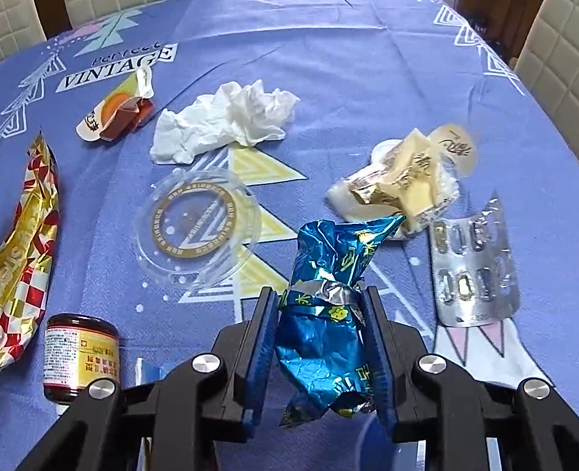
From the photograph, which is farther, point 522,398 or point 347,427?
point 347,427

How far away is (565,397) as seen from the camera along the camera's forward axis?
0.14 m

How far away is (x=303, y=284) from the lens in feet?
0.38

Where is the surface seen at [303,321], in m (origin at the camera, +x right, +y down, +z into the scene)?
(0.004, 0.027, 0.106)

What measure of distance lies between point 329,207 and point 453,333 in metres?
0.11

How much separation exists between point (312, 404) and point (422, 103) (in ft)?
0.87

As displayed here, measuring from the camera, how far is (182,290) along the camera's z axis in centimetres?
20.0

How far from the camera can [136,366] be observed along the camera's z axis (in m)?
0.17

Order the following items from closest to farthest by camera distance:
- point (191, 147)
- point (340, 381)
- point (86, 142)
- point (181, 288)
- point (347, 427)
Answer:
point (340, 381) → point (347, 427) → point (181, 288) → point (191, 147) → point (86, 142)

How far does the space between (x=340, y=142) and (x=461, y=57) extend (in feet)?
0.67

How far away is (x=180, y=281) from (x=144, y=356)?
1.99 inches

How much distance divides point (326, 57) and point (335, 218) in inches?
7.57

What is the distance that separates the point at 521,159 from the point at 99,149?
360 mm

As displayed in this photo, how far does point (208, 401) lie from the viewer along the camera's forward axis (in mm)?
72

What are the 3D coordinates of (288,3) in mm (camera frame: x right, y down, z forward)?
(-8, -313, 397)

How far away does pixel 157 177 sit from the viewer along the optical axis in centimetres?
24.7

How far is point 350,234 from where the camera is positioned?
12.8 cm

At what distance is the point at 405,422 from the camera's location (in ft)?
0.21

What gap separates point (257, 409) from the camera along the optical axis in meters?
0.07

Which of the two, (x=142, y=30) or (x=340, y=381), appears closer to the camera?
(x=340, y=381)

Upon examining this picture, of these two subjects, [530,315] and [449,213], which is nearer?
[530,315]

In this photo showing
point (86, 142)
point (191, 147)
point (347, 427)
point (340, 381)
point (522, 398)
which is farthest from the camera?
point (86, 142)

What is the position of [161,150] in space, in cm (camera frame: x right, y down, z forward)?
(-9.8, -6.3, 24.7)
